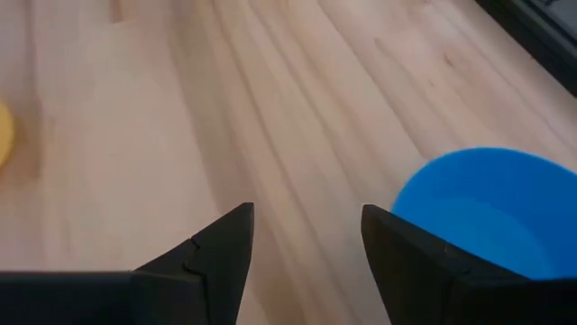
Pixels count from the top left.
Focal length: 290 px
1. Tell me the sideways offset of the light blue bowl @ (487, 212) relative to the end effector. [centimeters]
11.3 cm to the right
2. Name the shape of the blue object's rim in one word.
Round
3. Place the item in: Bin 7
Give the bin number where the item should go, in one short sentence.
The item should go in bin 7.
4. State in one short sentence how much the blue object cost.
The photo doesn't show how much the blue object cost.
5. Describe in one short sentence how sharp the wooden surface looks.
The wooden surface looks soft and somewhat blurry.
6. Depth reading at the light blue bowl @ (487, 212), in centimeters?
about 17.8 cm
